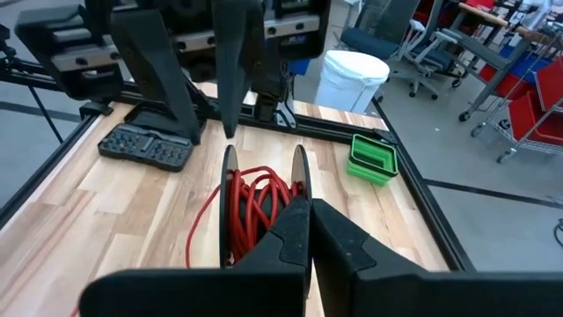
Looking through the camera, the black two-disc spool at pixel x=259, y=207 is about 11.6 cm away.
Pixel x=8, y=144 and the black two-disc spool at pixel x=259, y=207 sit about 186.5 cm from each other.
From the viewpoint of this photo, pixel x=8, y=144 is 139.8 cm away.
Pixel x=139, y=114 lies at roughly 63.5 cm from the camera.
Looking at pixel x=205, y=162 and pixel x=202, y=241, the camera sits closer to pixel x=202, y=241.
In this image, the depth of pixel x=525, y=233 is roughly 192.5 cm.
